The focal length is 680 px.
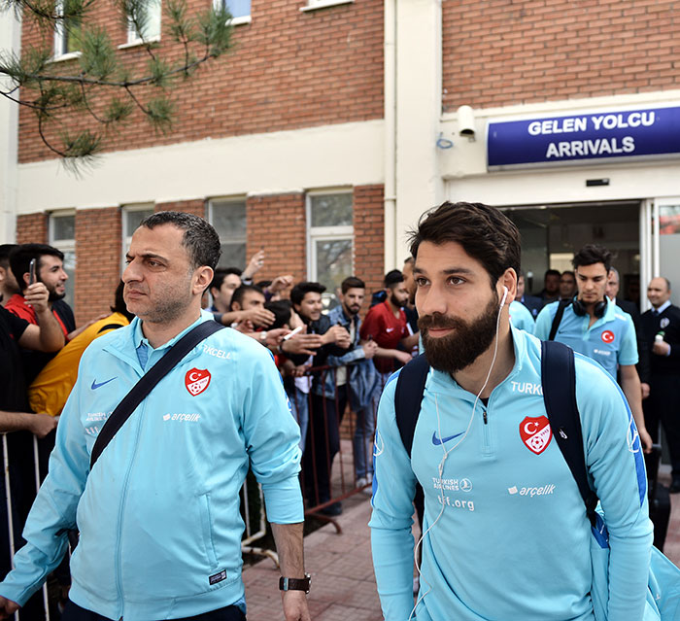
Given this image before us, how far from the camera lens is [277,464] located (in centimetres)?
244

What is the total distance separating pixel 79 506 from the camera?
232 centimetres

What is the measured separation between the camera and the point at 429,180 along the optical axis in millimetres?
8633

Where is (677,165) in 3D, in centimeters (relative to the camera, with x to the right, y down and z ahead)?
(380, -163, 769)

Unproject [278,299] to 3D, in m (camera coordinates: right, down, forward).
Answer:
(-0.64, -0.11, 7.10)

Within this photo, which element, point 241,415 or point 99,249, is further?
point 99,249

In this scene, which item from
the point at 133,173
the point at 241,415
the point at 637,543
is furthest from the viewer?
the point at 133,173

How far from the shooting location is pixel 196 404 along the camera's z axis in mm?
2287

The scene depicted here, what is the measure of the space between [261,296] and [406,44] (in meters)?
4.71

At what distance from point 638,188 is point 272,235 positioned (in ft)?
15.9

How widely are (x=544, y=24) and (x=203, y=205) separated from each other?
532 centimetres

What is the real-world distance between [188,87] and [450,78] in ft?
13.2

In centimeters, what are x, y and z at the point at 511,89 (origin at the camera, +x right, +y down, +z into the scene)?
(210, -271, 838)

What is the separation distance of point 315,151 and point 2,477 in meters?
6.91

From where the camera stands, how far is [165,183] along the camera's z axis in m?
10.5

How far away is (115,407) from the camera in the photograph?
232 centimetres

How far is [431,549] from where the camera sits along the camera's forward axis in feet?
6.58

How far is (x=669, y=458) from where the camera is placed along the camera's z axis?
7.79 m

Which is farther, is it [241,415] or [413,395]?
[241,415]

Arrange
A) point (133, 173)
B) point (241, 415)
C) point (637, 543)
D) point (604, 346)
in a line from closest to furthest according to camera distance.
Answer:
point (637, 543) → point (241, 415) → point (604, 346) → point (133, 173)

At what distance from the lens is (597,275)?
4.97m

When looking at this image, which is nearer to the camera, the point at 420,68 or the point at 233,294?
the point at 233,294

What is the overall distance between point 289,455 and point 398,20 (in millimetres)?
7712
